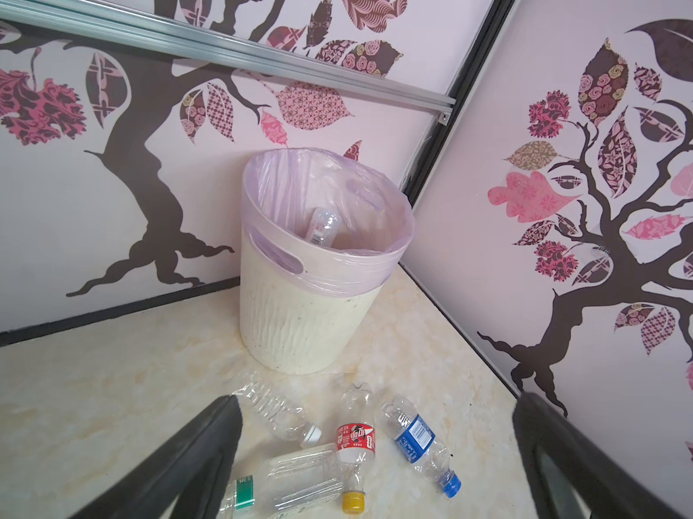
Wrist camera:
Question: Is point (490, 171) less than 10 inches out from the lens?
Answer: No

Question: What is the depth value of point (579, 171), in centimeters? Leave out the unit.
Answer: 52.7

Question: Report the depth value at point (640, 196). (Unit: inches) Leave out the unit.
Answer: 18.2

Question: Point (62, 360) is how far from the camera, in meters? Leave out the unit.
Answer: 0.471

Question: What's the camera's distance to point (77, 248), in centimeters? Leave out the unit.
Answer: 48.4

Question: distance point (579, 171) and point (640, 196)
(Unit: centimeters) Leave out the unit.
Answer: 10.6

